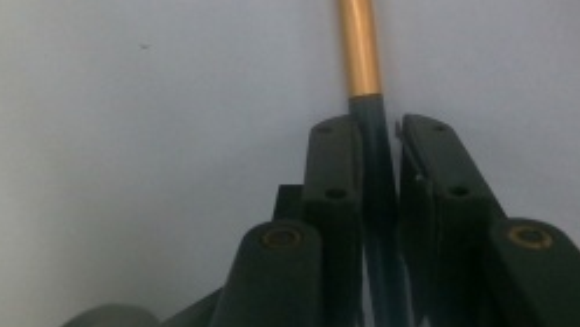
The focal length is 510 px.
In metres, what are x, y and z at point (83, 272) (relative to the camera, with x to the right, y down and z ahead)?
(-0.046, 0.024, 0.120)

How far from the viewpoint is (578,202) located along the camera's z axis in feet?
0.348

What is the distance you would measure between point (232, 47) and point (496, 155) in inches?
2.48

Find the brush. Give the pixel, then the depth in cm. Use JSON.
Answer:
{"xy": [358, 12], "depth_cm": 10.6}

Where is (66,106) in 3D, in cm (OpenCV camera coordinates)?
(-5.0, -1.3, 11.9)

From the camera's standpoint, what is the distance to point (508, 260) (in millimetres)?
62

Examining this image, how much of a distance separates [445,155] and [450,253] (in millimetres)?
16

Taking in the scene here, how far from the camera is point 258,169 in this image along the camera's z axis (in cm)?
11.4

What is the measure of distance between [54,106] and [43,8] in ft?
0.074

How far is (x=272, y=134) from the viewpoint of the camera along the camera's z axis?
0.372ft

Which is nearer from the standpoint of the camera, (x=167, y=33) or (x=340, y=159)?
(x=340, y=159)

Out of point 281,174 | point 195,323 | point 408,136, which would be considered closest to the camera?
point 195,323

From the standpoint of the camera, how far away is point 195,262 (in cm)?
11.7

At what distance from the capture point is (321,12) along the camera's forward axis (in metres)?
0.111

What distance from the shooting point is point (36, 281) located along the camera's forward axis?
0.398 ft

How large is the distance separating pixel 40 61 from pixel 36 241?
0.041 metres

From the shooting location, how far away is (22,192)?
121mm

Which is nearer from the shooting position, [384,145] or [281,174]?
[384,145]
